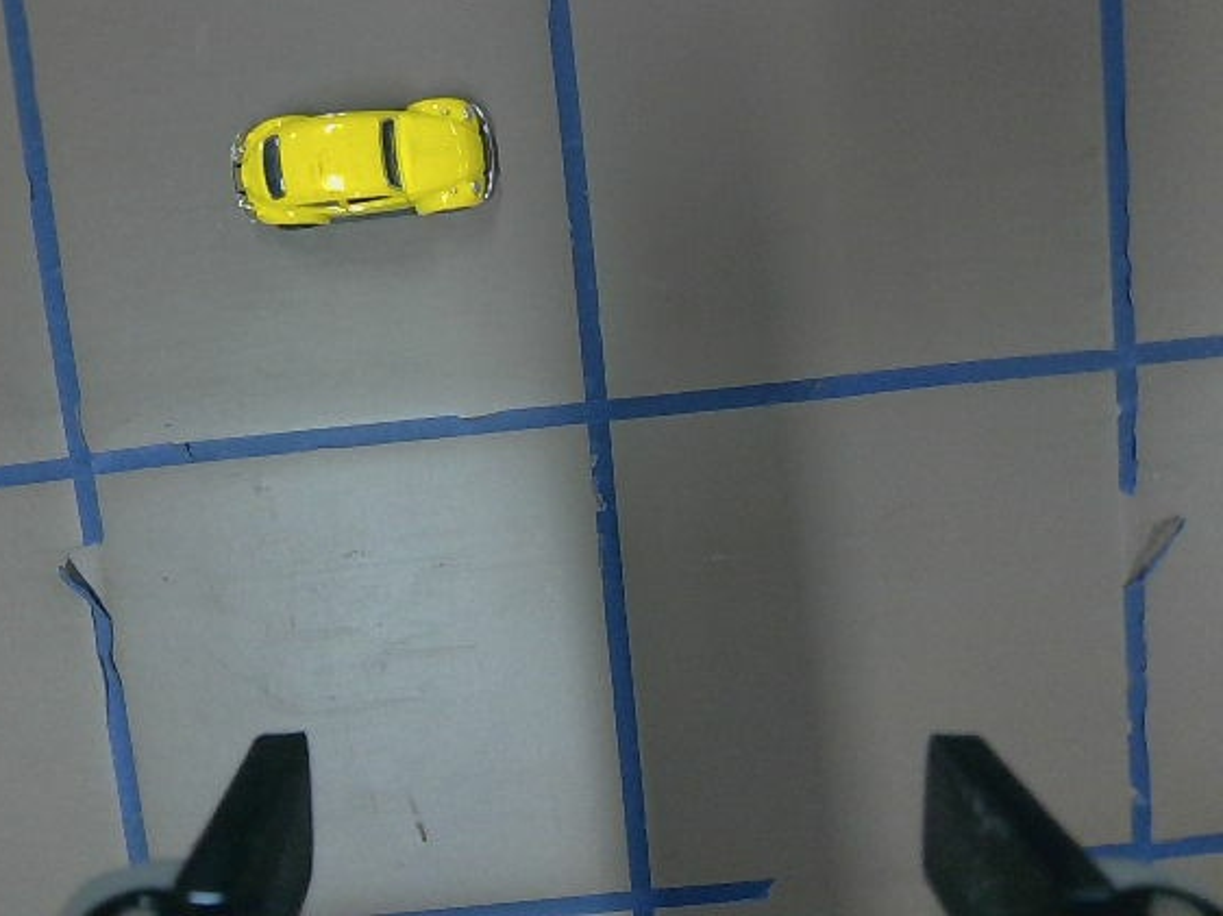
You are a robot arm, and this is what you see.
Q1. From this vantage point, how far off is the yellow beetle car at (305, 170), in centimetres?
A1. 42.6 cm.

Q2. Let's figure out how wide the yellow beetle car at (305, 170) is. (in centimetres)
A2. Best guess: 4.4 cm.

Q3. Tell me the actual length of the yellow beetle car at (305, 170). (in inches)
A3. Approximately 4.5 in.

